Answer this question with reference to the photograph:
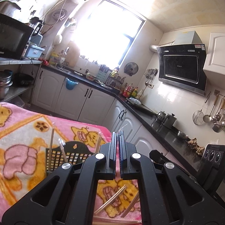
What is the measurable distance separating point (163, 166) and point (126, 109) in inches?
48.30

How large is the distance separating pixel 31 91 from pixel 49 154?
4.866ft

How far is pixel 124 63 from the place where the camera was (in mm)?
2018

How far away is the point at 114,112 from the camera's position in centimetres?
155.5

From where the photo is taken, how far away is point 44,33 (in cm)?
109.3

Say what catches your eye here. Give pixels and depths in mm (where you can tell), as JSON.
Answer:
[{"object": "black perforated utensil holder", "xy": [68, 156], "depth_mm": 290}, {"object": "pink bear blanket", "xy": [17, 138]}]

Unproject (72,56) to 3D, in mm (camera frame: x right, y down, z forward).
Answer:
(-748, -1026, 1671)

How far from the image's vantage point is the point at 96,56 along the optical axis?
75.15 inches

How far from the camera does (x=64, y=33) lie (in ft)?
4.712

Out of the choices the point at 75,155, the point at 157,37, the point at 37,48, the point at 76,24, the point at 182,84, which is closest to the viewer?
the point at 75,155

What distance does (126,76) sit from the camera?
2107 mm

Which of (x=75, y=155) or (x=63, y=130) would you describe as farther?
(x=63, y=130)

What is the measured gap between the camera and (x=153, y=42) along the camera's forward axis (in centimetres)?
197.0

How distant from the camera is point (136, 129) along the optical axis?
3.293 ft

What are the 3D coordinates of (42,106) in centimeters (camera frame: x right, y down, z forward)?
(-108.8, -8.7, 141.0)

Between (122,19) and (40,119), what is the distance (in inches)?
99.63

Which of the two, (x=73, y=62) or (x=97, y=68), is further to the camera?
(x=97, y=68)

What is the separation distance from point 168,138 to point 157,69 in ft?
5.248
